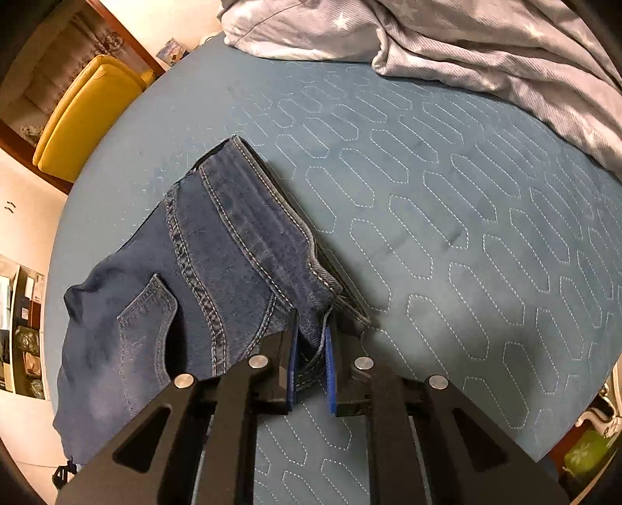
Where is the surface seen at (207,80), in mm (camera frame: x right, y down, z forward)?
(-246, -414, 410)

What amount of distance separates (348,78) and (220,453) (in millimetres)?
337

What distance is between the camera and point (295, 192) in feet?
0.637

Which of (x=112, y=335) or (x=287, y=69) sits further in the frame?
(x=287, y=69)

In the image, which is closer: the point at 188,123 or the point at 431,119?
the point at 431,119

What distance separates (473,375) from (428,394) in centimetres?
8.3

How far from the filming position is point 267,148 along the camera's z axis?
0.228 metres

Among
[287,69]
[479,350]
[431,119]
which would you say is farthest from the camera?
[287,69]

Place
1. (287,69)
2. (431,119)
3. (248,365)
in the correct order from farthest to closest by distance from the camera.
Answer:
(287,69), (431,119), (248,365)

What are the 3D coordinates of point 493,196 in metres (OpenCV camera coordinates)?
(0.135, -0.045, 0.137)

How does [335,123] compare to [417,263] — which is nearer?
[417,263]

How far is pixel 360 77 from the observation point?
0.751 ft

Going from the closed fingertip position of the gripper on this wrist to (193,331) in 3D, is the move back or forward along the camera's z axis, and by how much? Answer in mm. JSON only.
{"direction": "forward", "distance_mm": 30}

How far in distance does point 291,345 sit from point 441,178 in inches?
6.16

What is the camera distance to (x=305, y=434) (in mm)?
128

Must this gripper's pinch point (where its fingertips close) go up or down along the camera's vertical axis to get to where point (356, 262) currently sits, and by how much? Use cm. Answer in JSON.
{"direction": "up", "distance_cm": 3.3}

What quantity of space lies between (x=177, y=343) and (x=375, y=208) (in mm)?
187

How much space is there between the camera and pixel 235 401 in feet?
0.189

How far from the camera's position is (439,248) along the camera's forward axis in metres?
0.141

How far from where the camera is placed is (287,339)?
9.0cm

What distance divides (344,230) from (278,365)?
0.113 m

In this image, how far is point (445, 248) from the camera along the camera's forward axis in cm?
14.0

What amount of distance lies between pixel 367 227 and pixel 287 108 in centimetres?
18.9

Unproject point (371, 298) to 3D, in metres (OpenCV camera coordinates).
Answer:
(0.037, 0.026, 0.146)

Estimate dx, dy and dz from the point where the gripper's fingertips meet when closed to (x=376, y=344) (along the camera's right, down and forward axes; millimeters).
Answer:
(38, 17, 7)

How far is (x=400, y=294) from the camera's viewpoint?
0.463 feet

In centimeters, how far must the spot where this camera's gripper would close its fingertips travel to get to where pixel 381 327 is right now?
4.2
